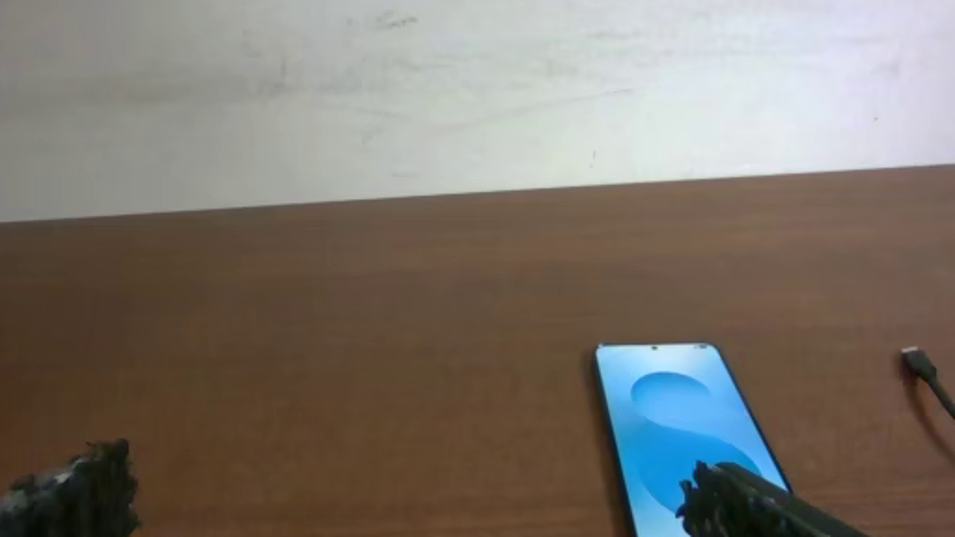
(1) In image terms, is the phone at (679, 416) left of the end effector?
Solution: no
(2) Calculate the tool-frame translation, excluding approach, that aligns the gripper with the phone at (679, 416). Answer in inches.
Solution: Go 5.5 inches right and 5.5 inches down.
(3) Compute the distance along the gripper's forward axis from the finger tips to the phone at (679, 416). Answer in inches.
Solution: 7.4 inches along the approach axis.
